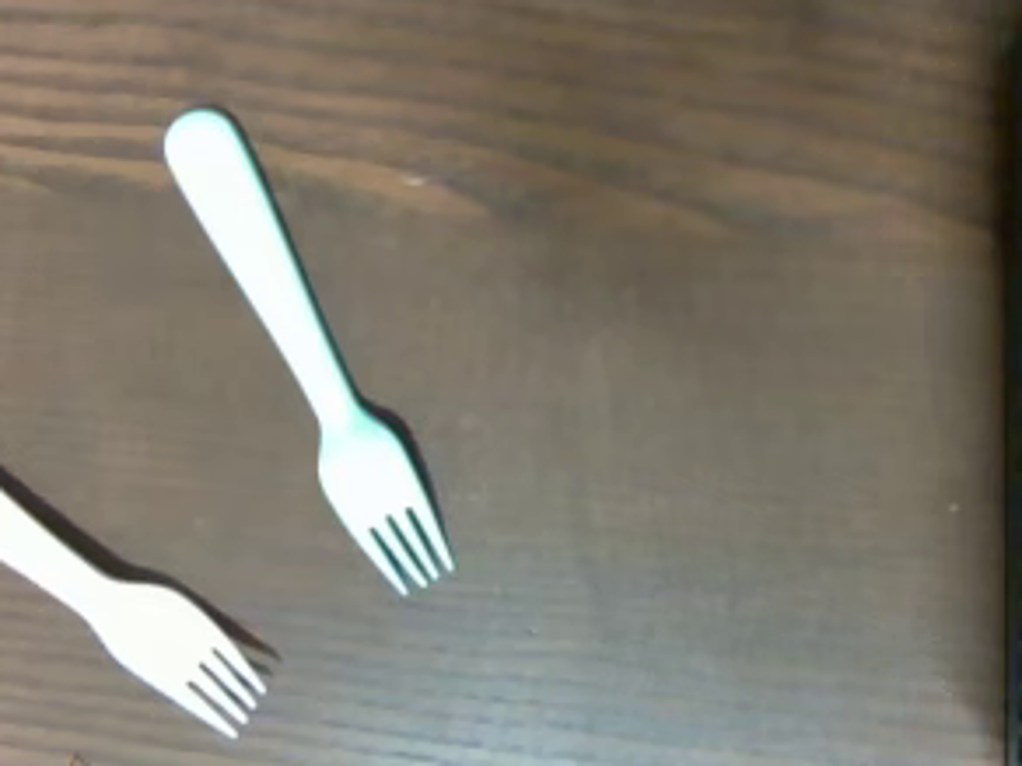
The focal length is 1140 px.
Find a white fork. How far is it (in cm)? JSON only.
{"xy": [369, 480], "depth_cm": 33.9}
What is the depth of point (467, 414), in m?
0.348
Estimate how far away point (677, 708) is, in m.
0.345
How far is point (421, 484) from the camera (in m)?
0.346
